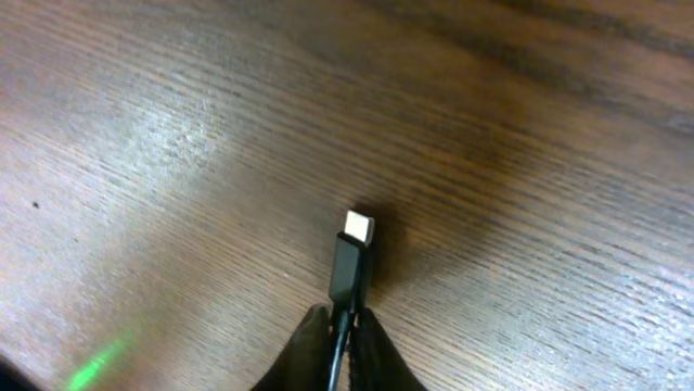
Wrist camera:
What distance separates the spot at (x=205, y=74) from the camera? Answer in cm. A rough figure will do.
9
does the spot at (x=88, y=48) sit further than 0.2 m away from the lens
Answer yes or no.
No.
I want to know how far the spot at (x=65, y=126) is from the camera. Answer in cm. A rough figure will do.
12
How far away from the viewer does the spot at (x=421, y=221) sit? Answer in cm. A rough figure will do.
8
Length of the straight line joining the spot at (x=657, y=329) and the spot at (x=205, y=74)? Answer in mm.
120
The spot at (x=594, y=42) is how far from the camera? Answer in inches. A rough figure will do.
2
